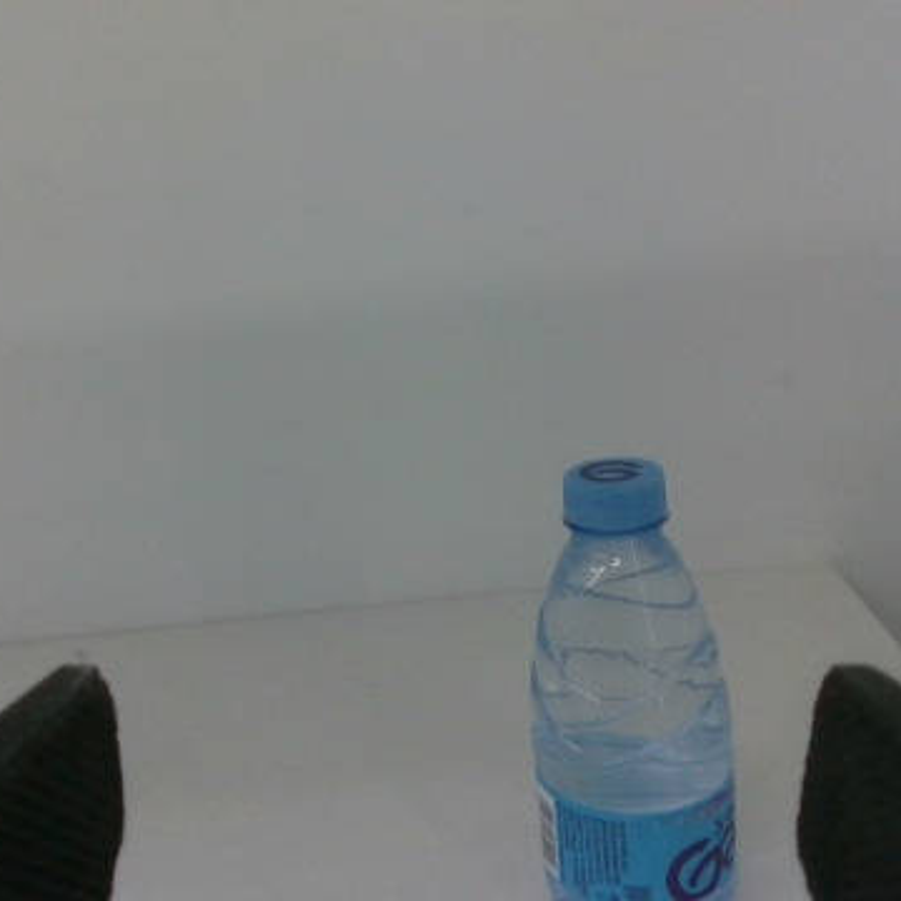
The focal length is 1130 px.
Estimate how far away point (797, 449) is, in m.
0.636
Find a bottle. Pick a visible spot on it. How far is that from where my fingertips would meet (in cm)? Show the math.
Where the fingertips would meet: at (455, 761), depth ~ 11.9 cm
Bottle: at (629, 687), depth ~ 35.0 cm
Ahead = object depth - fingertip depth = 35.0 - 11.9 = 23.1 cm
Right of the fingertips ~ 6.8 cm
Down from the fingertips ~ 3.9 cm
Straight-line distance = sqrt(ahead**2 + right**2 + down**2) = sqrt(23.1**2 + 6.8**2 + 3.9**2) = 24.4 cm
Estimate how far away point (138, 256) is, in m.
0.606
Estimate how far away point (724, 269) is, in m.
0.603
